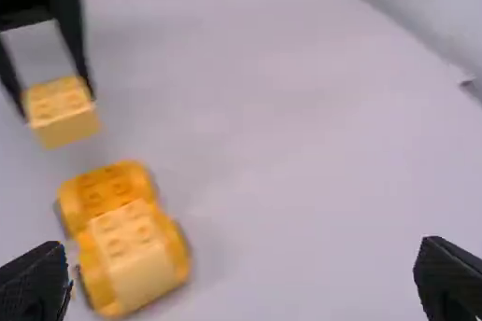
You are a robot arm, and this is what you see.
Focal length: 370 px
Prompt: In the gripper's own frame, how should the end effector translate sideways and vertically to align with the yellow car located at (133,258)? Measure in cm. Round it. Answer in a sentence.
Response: To line the gripper up with the yellow car located at (133,258) in its own frame, it should move 6 centimetres to the left and 8 centimetres down.

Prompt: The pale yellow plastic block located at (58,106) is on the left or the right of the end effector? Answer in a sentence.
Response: Relative to the gripper, the pale yellow plastic block located at (58,106) is on the left.

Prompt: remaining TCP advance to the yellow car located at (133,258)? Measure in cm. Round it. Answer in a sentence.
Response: In the pointing direction, the distance still to close between the jaws and the yellow car located at (133,258) is 7 centimetres.

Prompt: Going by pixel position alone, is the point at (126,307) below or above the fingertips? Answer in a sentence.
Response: In the image, the point at (126,307) is below the fingertips.

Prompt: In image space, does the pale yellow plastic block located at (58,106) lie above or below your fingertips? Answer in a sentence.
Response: In the photo, the pale yellow plastic block located at (58,106) is above the fingertips.

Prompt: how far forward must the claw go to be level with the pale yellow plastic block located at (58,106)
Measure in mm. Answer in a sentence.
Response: In the pointing direction, the distance still to close between the jaws and the pale yellow plastic block located at (58,106) is 112 millimetres.

